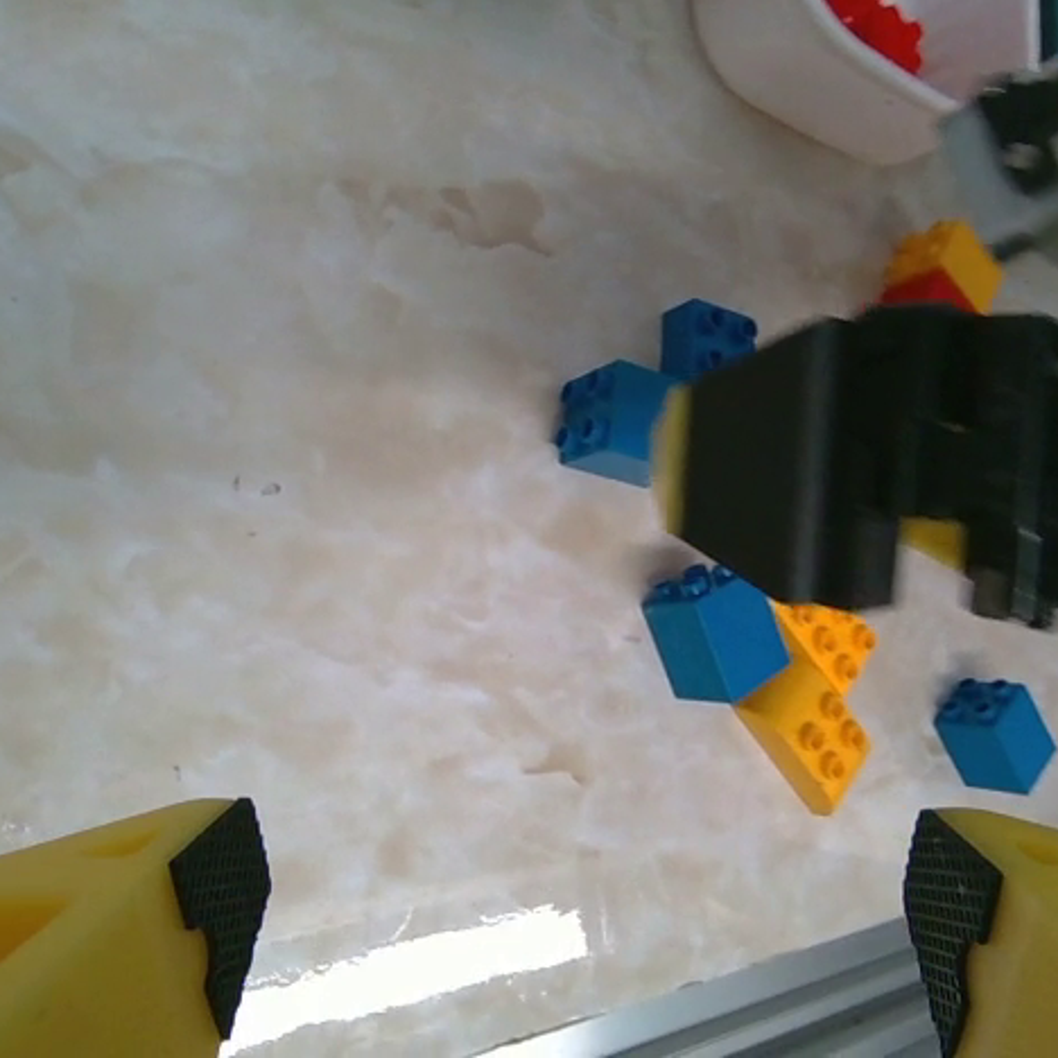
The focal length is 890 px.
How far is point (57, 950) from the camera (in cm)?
6.2
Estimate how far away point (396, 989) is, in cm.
26.3
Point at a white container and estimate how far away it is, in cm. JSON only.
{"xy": [772, 39], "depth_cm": 35.0}
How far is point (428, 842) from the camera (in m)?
0.274
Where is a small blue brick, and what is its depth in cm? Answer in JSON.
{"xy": [708, 335], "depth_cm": 33.5}
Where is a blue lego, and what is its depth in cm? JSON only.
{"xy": [611, 408], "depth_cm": 29.3}
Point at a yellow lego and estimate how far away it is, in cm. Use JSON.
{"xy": [948, 245], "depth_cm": 40.5}
